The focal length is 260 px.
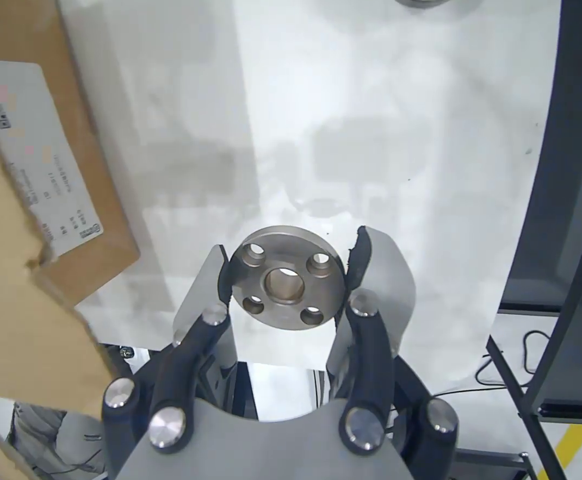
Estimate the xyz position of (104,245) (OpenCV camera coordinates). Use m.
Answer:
(-0.162, 0.005, 0.212)

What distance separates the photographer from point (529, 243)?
2.178 ft

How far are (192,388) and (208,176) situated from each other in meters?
0.172

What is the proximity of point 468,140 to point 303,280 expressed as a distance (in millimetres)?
141

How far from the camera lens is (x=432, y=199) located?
181 mm

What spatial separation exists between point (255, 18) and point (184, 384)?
20.0 centimetres

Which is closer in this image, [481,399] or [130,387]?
[130,387]

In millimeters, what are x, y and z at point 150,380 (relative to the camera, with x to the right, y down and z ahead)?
(-42, 42, 72)

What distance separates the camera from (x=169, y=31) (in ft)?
0.556

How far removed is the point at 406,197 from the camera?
184 mm

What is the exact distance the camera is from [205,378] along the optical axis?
0.078 meters

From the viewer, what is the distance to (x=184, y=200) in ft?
0.721

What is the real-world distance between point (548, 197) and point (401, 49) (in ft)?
2.453

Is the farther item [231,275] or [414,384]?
[231,275]

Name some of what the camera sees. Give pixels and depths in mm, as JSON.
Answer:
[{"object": "round metal flange", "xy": [282, 285], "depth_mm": 123}]

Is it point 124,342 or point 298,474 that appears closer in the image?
point 298,474

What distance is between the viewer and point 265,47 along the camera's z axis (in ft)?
0.537

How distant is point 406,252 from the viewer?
20.0cm
